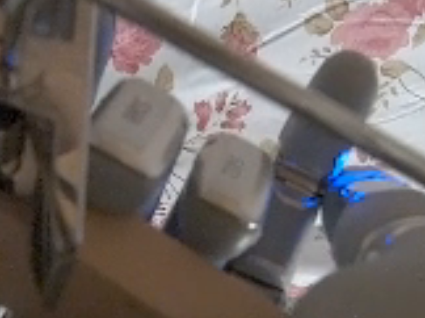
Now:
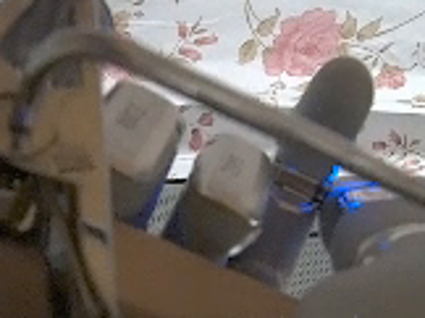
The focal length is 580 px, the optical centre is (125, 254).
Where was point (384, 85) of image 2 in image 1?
out of view
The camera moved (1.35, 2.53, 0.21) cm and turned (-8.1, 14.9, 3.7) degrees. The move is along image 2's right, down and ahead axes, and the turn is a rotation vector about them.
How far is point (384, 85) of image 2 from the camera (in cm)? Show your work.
Same point in image 1: out of view, so can't triangulate
Depth by eye ≈ 65.9 cm
